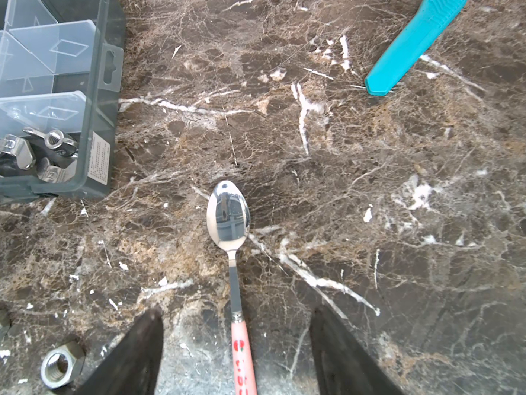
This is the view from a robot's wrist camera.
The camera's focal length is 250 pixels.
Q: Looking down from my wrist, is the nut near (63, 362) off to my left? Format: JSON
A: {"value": true}
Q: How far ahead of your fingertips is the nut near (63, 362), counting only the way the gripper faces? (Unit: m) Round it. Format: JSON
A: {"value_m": 0.05}
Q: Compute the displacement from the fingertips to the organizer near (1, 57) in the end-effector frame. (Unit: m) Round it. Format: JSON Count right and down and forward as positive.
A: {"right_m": -0.19, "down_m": -0.08, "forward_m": 0.16}
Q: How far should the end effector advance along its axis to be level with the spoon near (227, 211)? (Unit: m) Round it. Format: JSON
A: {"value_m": 0.10}
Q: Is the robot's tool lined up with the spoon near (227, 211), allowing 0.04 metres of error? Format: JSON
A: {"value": true}
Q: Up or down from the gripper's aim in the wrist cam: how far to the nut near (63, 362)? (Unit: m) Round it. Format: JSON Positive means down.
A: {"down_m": 0.11}
